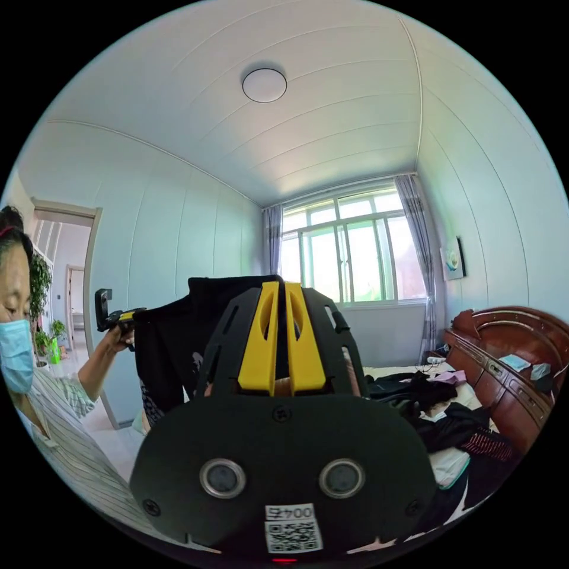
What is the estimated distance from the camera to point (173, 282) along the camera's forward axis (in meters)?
1.878

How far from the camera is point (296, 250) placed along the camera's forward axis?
3260mm

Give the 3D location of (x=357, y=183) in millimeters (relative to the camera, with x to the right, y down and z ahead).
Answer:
(1232, -1871, 2419)

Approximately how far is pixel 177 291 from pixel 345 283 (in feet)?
8.472

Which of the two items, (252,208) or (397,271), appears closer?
(397,271)

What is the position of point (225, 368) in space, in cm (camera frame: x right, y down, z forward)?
(-2.6, 3.4, 6.4)

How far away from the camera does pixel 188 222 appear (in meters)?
2.042

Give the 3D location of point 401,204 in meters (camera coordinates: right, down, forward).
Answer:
(1.913, -1.433, 2.166)

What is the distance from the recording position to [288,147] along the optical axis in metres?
1.776

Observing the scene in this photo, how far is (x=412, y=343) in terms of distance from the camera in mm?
2027

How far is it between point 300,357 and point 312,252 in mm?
3156

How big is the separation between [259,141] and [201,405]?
2586 mm

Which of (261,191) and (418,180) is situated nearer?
(418,180)

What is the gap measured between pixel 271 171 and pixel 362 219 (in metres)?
1.724

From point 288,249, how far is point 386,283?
1.955 metres

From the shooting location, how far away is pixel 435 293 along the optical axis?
1.868 metres

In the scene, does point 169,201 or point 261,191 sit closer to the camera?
point 169,201

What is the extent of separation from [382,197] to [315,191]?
1.240 m

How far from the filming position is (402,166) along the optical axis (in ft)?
6.014

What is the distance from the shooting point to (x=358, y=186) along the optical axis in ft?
8.024

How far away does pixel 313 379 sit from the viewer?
0.061 meters
